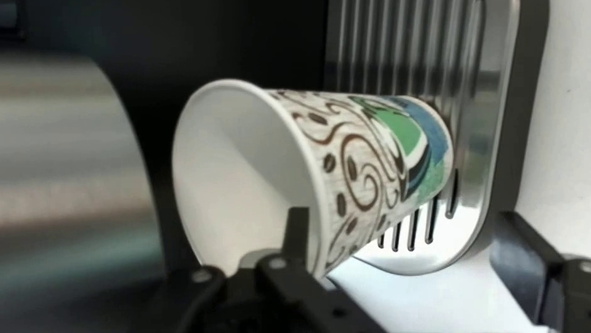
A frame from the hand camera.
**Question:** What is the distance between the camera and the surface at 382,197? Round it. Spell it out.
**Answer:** eighteen centimetres

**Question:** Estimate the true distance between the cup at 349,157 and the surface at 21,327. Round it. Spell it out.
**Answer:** eleven centimetres

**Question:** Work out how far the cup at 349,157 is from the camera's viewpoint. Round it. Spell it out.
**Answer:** sixteen centimetres

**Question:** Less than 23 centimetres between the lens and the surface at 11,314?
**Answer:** yes

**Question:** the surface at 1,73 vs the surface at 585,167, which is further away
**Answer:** the surface at 585,167

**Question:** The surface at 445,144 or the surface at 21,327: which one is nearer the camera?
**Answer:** the surface at 21,327

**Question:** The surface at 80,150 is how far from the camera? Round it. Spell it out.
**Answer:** eleven centimetres

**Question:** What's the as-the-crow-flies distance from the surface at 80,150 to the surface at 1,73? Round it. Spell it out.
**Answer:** three centimetres

